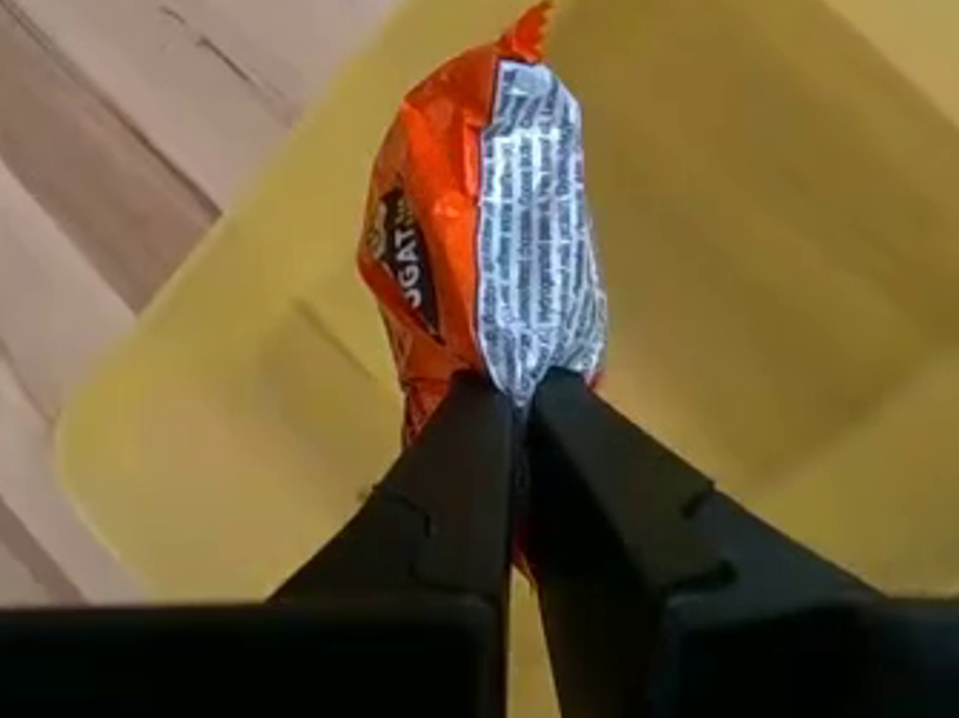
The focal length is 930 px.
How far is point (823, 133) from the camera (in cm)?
19.3
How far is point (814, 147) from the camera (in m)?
0.194
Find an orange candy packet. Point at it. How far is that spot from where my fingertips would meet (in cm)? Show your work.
Where the fingertips would meet: pixel (532, 410), depth ≈ 10.9 cm
Orange candy packet: pixel (482, 253), depth ≈ 10.6 cm
Ahead = object depth - fingertip depth = 10.6 - 10.9 = -0.3 cm
Right of the fingertips ≈ -0.6 cm
Down from the fingertips ≈ -1.8 cm
Straight-line distance = √(ahead² + right² + down²) = √((-0.3)² + (-0.6)² + (-1.8)²) = 1.9 cm
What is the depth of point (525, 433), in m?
0.091
